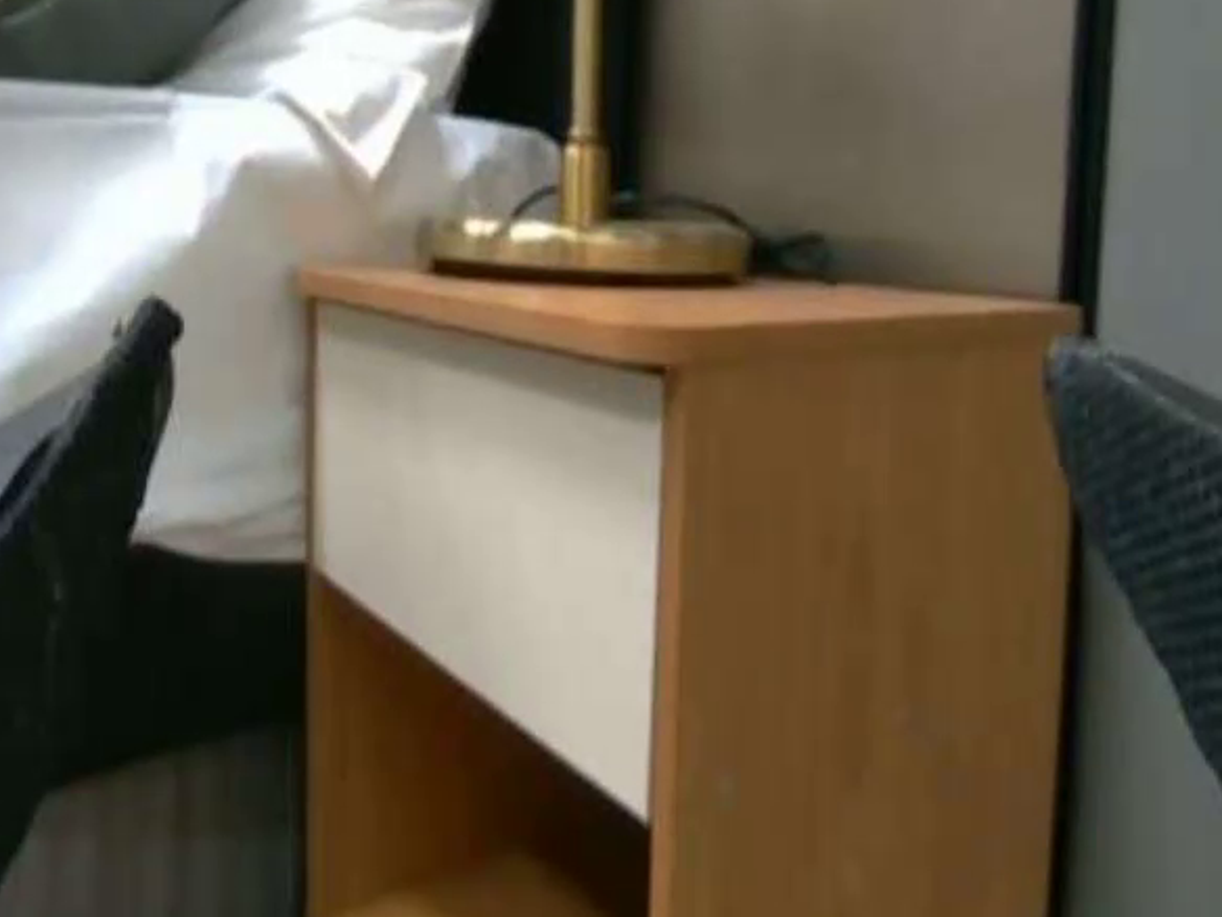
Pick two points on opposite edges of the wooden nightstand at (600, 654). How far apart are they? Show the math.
Physical span ≈ 48.6 cm
Edge pixels: (310, 646), (1061, 668)
Apparent span = √((1061 − 310)² + (668 − 646)²) = 751 px
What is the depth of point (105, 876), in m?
0.691
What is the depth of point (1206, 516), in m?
0.094
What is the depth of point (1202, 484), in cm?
9.4
